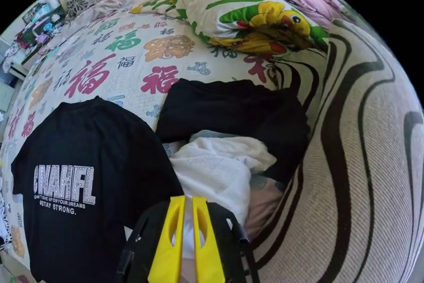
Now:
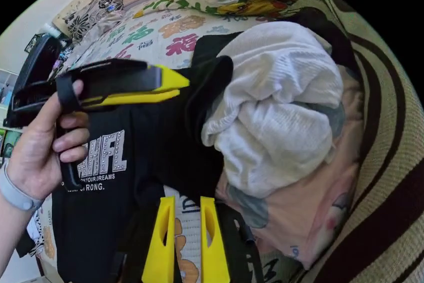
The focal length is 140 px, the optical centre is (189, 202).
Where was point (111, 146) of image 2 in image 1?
[82, 179]
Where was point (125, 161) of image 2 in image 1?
[94, 197]
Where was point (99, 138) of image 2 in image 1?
[70, 166]
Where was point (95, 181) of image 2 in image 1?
[67, 204]
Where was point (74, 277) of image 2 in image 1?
[47, 278]
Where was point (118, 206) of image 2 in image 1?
[88, 231]
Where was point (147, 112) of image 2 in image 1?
[114, 158]
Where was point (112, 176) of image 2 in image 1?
[83, 206]
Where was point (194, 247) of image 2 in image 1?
hidden
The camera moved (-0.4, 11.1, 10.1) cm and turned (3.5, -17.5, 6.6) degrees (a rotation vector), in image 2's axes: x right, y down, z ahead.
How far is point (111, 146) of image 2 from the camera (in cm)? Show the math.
Same point in image 1: (82, 179)
Lens distortion: too large to triangulate
Depth by eye ≈ 27.2 cm
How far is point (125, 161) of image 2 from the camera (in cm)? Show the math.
Same point in image 1: (94, 197)
Lens distortion: too large to triangulate
Depth by eye ≈ 25.9 cm
